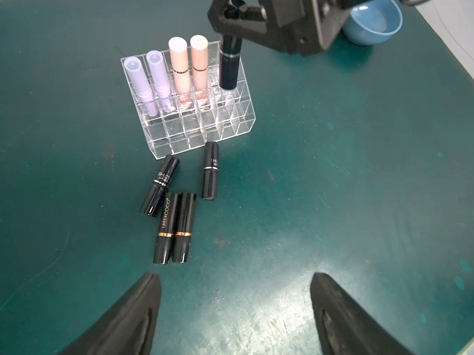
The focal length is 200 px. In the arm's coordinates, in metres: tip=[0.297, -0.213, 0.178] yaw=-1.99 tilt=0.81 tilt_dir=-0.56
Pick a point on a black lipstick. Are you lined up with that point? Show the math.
Black lipstick: pixel (230, 67)
Spot straight below the gripper: (217, 259)
Offset right in the image ~ -0.001 m
Offset up in the image ~ 0.153 m
Image right, in the arm's axes = (cos(yaw), sin(yaw)) = (cos(-1.99), sin(-1.99)) = (-0.407, -0.913)
Image up, in the arm's axes = (-sin(yaw), cos(yaw)) = (0.913, -0.407)
Move = offset right * image right + offset up * image up = -0.001 * (-0.407, -0.913) + 0.153 * (0.913, -0.407) = (0.140, -0.061) m
Goal = tip + move = (0.297, -0.213) + (0.140, -0.061) = (0.437, -0.274) m
Length of the move = sqrt(0.140**2 + (-0.061)**2) = 0.153 m
Lined up (within 0.02 m)? 0.153 >= 0.02, so no
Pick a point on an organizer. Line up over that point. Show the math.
Organizer: pixel (201, 128)
Spot straight below the gripper: (217, 259)
Offset right in the image ~ -0.028 m
Offset up in the image ~ 0.164 m
Image right, in the arm's axes = (cos(yaw), sin(yaw)) = (cos(-1.99), sin(-1.99)) = (-0.407, -0.913)
Image up, in the arm's axes = (-sin(yaw), cos(yaw)) = (0.913, -0.407)
Move = offset right * image right + offset up * image up = -0.028 * (-0.407, -0.913) + 0.164 * (0.913, -0.407) = (0.161, -0.041) m
Goal = tip + move = (0.297, -0.213) + (0.161, -0.041) = (0.458, -0.254) m
Length of the move = sqrt(0.161**2 + (-0.041)**2) = 0.166 m
Lined up already (within 0.02 m)? 0.166 >= 0.02, so no
